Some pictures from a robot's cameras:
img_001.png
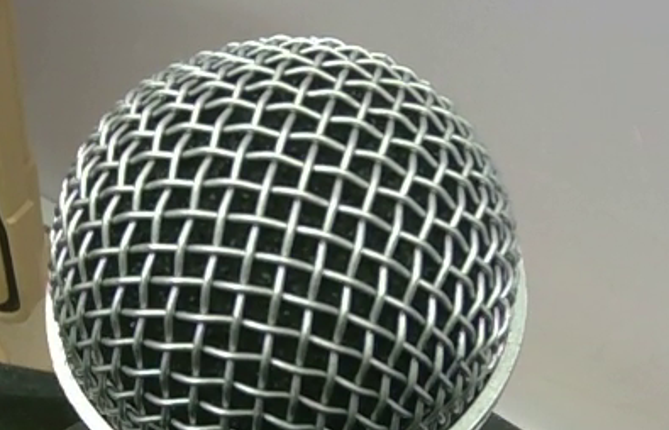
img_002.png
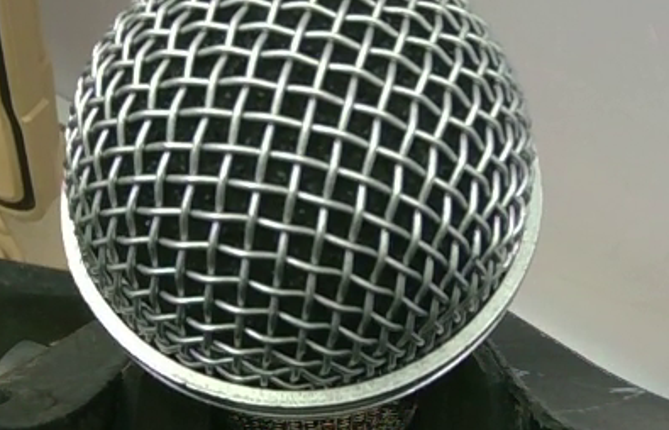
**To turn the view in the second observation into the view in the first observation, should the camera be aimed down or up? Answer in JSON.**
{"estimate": "up"}

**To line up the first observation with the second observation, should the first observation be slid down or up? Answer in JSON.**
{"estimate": "up"}

